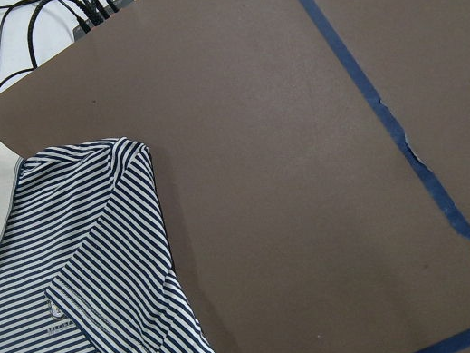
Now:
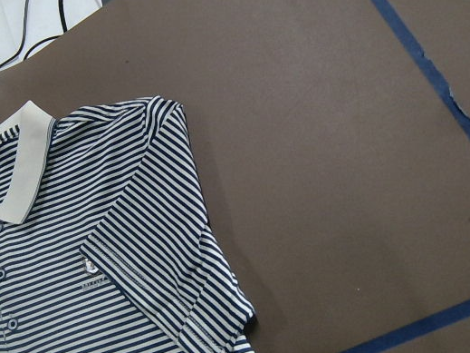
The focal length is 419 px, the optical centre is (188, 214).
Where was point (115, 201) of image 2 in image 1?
[80, 244]
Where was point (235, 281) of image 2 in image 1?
[198, 328]
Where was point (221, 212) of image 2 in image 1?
[185, 256]
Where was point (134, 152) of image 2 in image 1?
[99, 194]
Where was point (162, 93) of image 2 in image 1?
[128, 134]
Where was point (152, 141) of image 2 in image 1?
[117, 183]
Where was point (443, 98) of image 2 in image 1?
[399, 145]
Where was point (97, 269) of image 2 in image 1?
[62, 312]
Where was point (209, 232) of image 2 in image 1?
[173, 277]
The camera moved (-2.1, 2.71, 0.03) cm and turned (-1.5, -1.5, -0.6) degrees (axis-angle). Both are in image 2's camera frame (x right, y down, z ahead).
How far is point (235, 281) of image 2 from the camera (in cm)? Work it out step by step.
In image 1: (198, 328)
Lens distortion: small
With the camera's turn undone = (198, 328) rotated by (1.5, 1.5, 0.6) degrees = (208, 317)
Disparity in y = 317 − 281 = 36 px
Pixels from centre = 317 − 214 = 103 px
Depth = (focal length × move down − pixels from centre × move ahead) ÷ disparity = (419 × 2.71 − 103 × 0.03) ÷ 36 = (1135.49 − 3.09) ÷ 36 = 1132.4 ÷ 36 = 31.5 cm
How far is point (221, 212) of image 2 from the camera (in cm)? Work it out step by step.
In image 1: (185, 256)
Lens distortion: small
With the camera's turn undone = (185, 256) rotated by (1.5, 1.5, 0.6) degrees = (196, 245)
Disparity in y = 245 − 212 = 33 px
Pixels from centre = 245 − 214 = 31 px
Depth = (focal length × move down − pixels from centre × move ahead) ÷ disparity = (419 × 2.71 − 31 × 0.03) ÷ 33 = (1135.49 − 0.93) ÷ 33 = 1134.56 ÷ 33 = 34.4 cm
